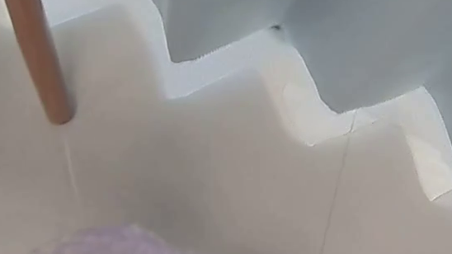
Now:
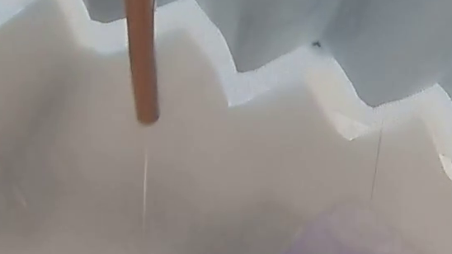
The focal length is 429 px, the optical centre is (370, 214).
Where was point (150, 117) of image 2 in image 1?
[63, 114]
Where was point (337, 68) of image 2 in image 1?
[298, 60]
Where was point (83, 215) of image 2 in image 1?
out of view
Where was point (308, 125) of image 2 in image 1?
[258, 129]
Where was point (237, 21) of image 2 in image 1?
out of view
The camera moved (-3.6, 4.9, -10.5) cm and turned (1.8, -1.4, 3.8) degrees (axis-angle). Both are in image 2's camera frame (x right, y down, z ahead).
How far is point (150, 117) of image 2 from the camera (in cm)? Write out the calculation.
Match in image 1: (63, 114)
Lens distortion: too large to triangulate
Depth by eye ≈ 47.8 cm
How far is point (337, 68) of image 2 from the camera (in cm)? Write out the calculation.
Match in image 1: (298, 60)
Lens distortion: too large to triangulate
Depth by eye ≈ 65.6 cm
